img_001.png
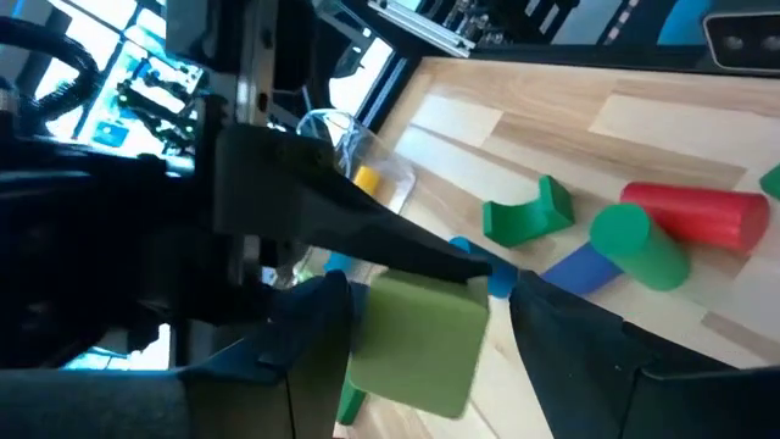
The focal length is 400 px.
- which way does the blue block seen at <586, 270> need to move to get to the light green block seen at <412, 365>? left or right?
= left
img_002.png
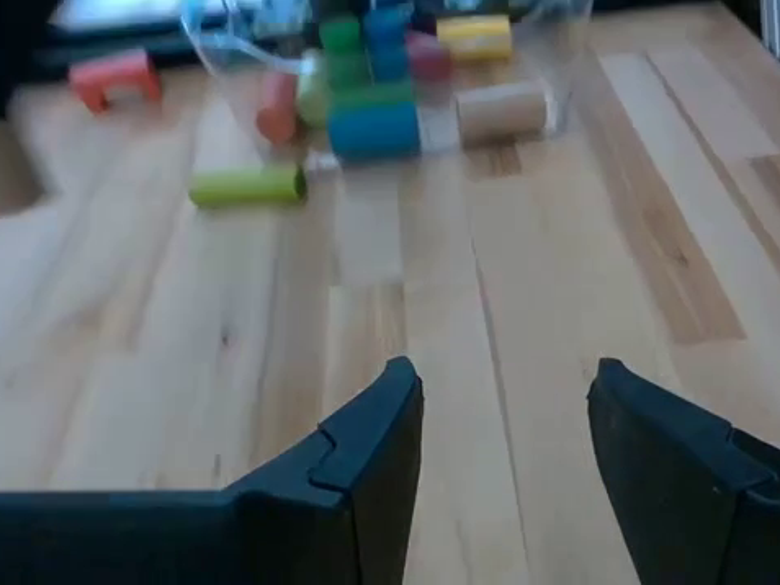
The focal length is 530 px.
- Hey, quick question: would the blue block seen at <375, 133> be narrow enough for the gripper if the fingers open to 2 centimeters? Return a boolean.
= false
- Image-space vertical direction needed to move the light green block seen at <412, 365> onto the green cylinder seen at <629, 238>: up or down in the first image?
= up
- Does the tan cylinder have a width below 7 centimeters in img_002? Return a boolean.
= true
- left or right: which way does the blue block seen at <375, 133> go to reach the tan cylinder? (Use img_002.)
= right
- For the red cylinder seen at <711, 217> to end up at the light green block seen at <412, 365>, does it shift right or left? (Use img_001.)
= left
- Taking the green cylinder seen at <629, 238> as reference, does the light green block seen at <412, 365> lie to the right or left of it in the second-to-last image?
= left
